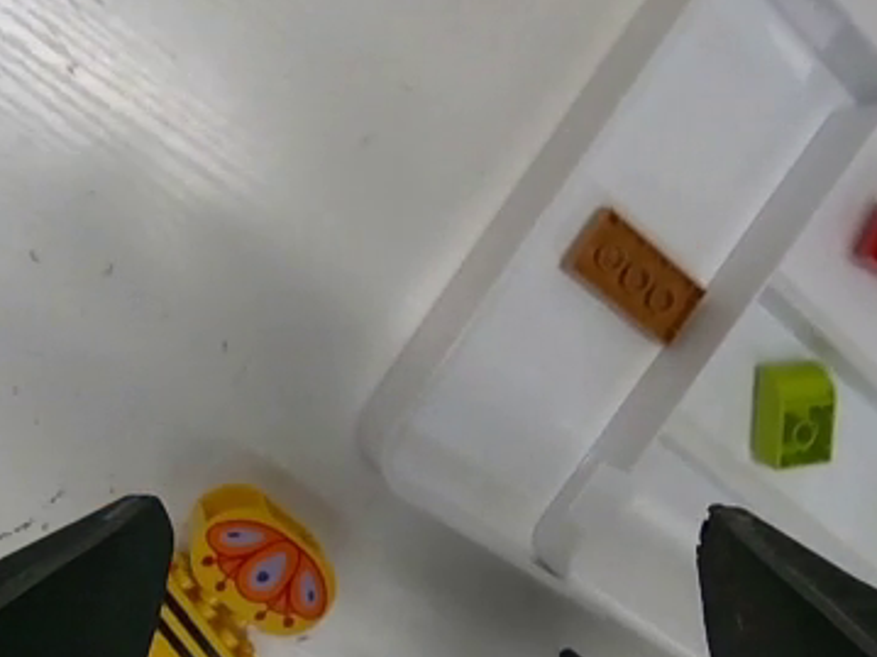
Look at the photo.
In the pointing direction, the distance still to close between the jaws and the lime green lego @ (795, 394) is 21.2 cm.
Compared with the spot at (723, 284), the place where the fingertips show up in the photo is lower.
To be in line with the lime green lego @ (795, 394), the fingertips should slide 16.0 cm to the right.
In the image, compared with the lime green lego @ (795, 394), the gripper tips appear lower.
